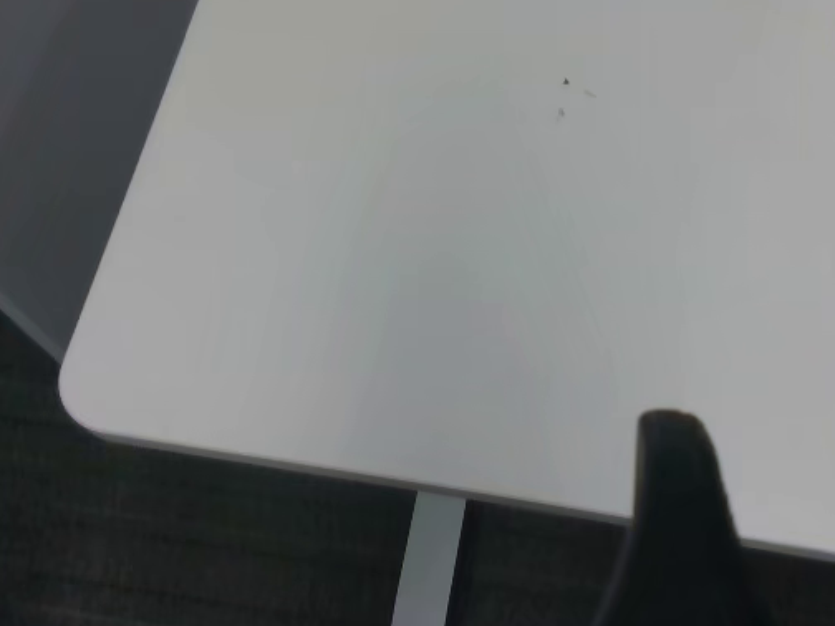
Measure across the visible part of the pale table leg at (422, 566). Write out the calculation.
Real size ≈ 5.8 cm
Opposite edges: (403, 563), (452, 571)
Apparent size = √((452 - 403)² + (571 - 563)²) = 50 px
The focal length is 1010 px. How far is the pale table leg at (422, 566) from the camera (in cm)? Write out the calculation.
Depth = focal length × real size / apparent size = 1010 × 5.8 / 50 = 117.2 cm
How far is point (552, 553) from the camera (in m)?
1.22
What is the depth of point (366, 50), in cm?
57.9
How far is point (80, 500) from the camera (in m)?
1.24
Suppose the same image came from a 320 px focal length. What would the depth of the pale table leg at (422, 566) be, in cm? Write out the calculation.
Depth = focal length × real size / apparent size = 320 × 5.8 / 50 = 37.1 cm
